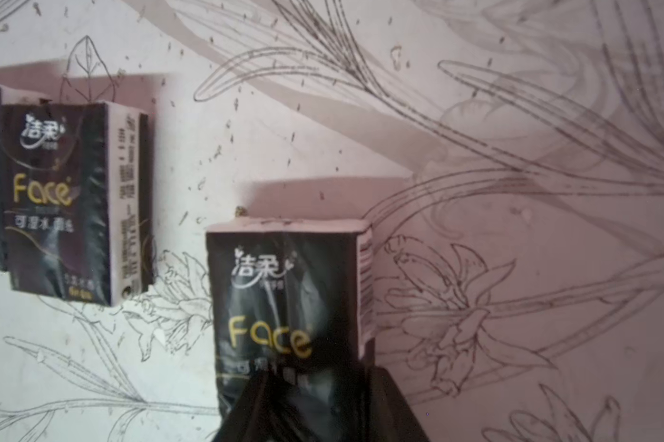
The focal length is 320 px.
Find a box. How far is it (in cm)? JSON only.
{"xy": [71, 157], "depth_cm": 10.3}
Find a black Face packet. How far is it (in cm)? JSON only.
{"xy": [290, 272], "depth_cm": 8.4}
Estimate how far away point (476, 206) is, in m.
0.09
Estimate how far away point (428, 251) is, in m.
0.10
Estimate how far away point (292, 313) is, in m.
0.09
